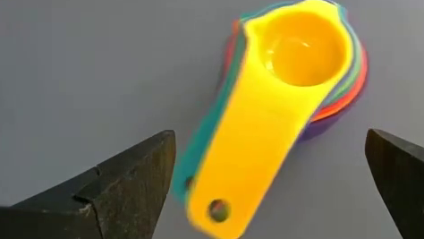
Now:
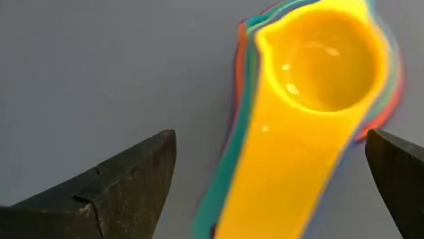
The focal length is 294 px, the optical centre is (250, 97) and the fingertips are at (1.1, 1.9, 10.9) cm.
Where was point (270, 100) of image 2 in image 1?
[253, 73]
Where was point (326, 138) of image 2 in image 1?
[296, 106]
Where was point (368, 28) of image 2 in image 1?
[336, 26]
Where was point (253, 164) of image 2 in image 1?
[232, 124]
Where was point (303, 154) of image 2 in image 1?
[277, 117]
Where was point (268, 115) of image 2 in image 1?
[250, 84]
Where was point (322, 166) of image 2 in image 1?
[292, 128]
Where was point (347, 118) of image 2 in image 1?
[315, 92]
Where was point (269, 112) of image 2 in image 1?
[251, 82]
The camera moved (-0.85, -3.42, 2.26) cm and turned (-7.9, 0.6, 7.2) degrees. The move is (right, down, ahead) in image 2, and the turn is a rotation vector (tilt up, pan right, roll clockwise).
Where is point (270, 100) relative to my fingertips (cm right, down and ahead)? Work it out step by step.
Same point in image 1: (253, 73)
Lens distortion: small
With the camera's turn undone = (253, 73) rotated by (7.9, -0.6, -7.2) degrees = (244, 32)
Shift in y = 32 - 100 = -68 px
Pixels from centre = 32 - 97 = -65 px
Depth = (focal length * move down - pixels from centre * move ahead) / shift = (294 * (-3.42) - (-65) * 2.26) / (-68) = (-1005.48 - (-146.9)) / (-68) = -858.58 / (-68) = 12.6 cm
Right of the camera = (x - centre x) * depth / focal length = (270 - 250) * 12.6 / 294 = 0.9 cm
Down from the camera = (y - centre y) * depth / focal length = (100 - 97) * 12.6 / 294 = 0.1 cm
Offset = (right, down, depth) - fingertips = (0.9, 0.1, 12.6) - (1.1, 1.9, 10.9) = (-0.2, -1.8, 1.7) cm
Between the fingers? no
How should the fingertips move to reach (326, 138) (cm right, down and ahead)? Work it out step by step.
Same point in image 1: (296, 106)
Lens distortion: small
With the camera's turn undone = (296, 106) rotated by (7.9, -0.6, -7.2) degrees = (291, 60)
Shift in y = 60 - 138 = -78 px
Pixels from centre = 60 - 97 = -37 px
Depth = (focal length * move down - pixels from centre * move ahead) / shift = (294 * (-3.42) - (-37) * 2.26) / (-78) = (-1005.48 - (-83.62)) / (-78) = -921.86 / (-78) = 11.8 cm
Right of the camera = (x - centre x) * depth / focal length = (326 - 250) * 11.8 / 294 = 3.1 cm
Down from the camera = (y - centre y) * depth / focal length = (138 - 97) * 11.8 / 294 = 1.6 cm
Offset = (right, down, depth) - fingertips = (3.1, 1.6, 11.8) - (1.1, 1.9, 10.9) = (2.0, -0.3, 0.9) cm
Between the fingers? maybe
